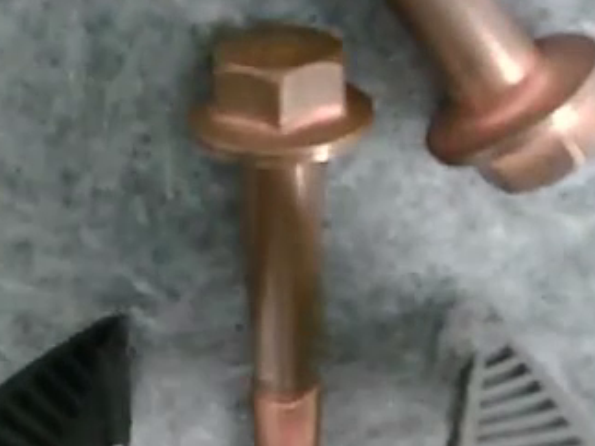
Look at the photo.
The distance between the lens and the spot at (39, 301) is 4.6 in.
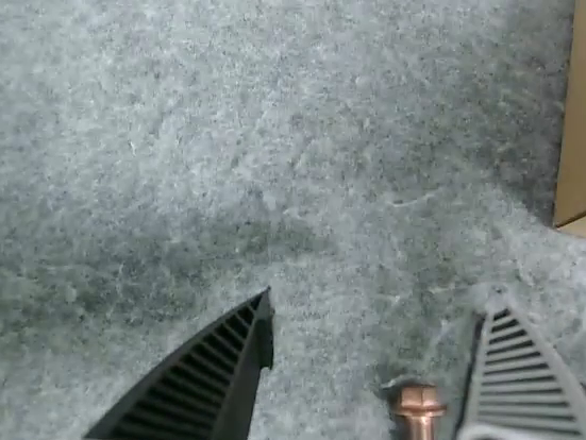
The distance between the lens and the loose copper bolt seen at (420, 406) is 6.7 in.
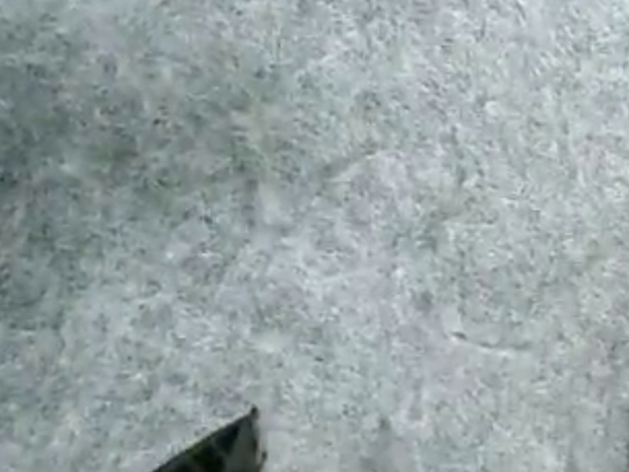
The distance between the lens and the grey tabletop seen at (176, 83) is 7.8 in.
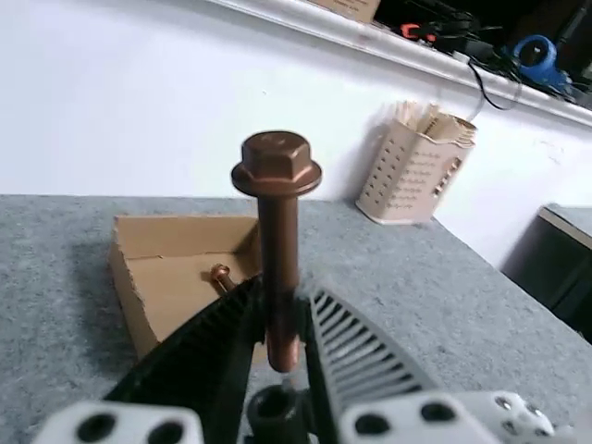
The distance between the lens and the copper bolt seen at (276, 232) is 4.0 in.
